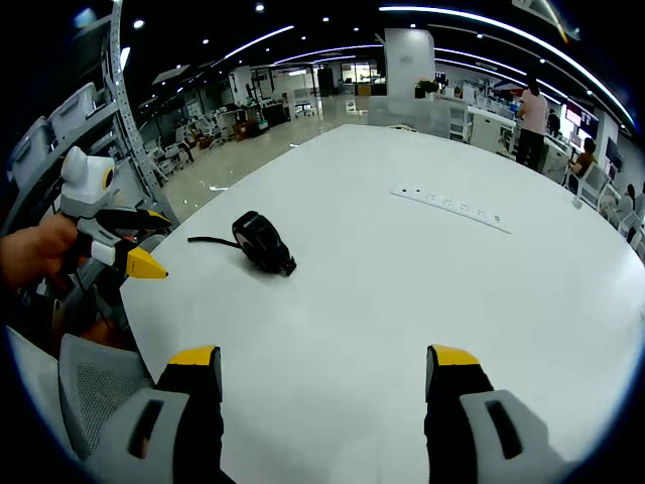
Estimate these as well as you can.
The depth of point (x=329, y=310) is 0.272 m.
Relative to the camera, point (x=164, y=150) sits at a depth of 3.301 m.
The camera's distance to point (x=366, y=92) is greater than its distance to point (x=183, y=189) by 2.110 m.
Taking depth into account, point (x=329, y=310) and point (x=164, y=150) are 5.186 m apart.
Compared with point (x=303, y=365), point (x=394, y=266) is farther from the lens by 0.088 m.
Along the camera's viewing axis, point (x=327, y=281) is 0.305 m out.
